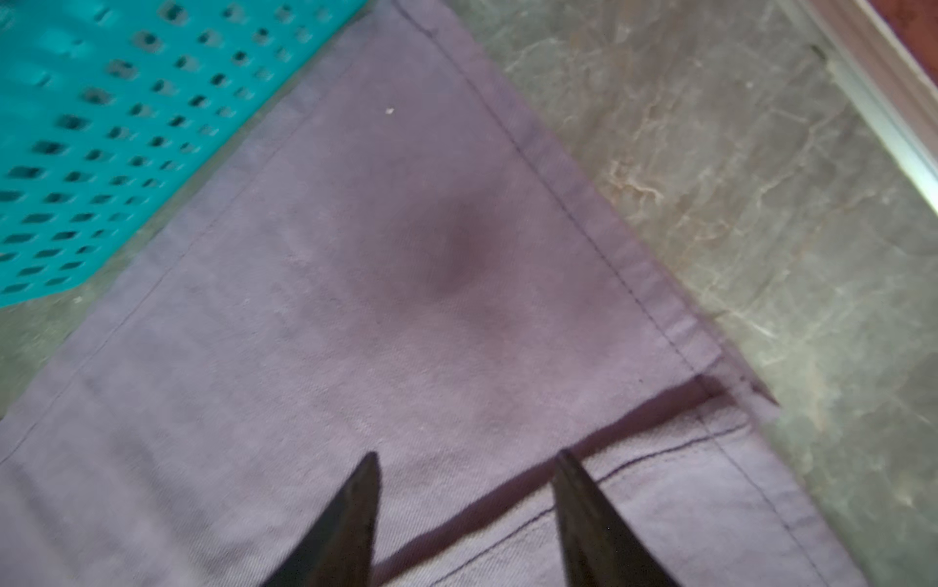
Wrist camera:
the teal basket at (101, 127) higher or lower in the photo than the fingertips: Higher
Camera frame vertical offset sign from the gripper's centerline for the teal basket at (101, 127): Up
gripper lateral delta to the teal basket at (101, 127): 112 mm left
